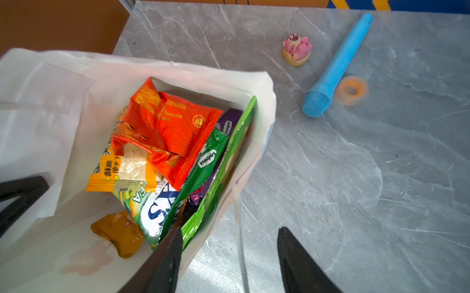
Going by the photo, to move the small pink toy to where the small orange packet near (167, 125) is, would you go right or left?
left

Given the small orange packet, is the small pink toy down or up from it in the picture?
up

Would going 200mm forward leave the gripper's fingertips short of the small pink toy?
yes

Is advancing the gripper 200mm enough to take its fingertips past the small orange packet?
yes

